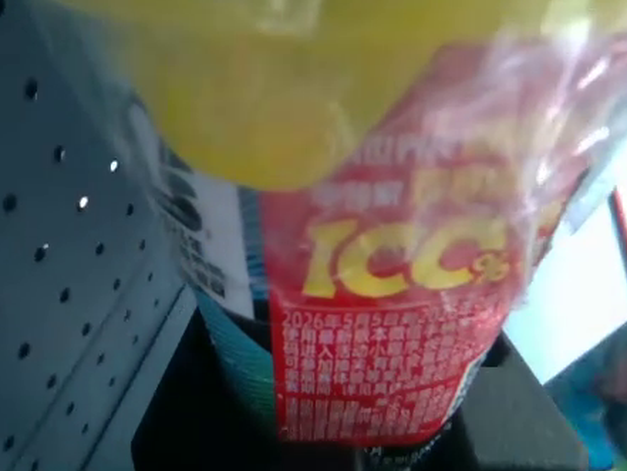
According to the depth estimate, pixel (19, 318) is 15cm from the camera.
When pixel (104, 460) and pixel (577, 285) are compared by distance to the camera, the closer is pixel (104, 460).
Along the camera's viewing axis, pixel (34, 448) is 17cm out.
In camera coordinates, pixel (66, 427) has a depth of 19cm.
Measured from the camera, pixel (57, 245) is 16cm away.
